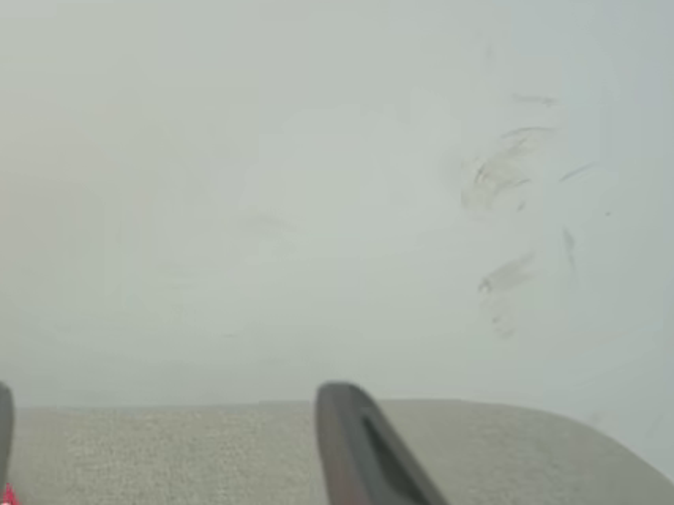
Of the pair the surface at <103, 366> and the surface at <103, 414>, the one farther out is the surface at <103, 366>.
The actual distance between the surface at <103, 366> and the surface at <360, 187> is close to 262 mm.
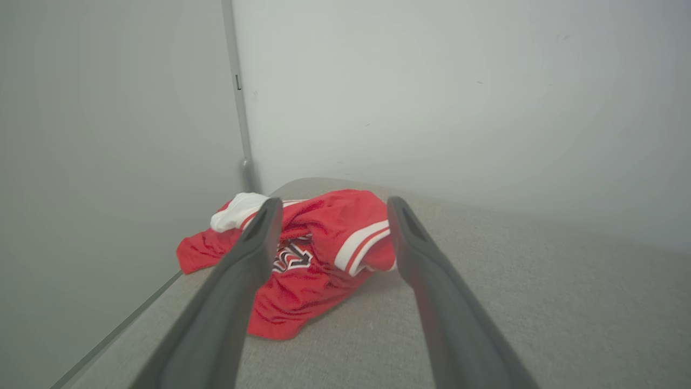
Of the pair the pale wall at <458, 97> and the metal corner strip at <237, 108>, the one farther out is the metal corner strip.
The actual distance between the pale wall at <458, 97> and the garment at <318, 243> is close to 449 mm.
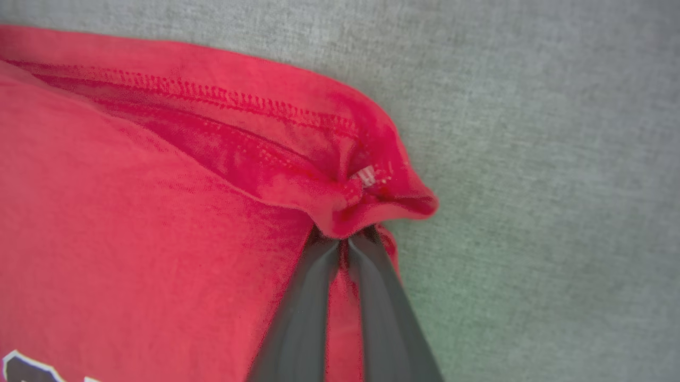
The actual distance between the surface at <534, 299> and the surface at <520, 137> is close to 57 mm.
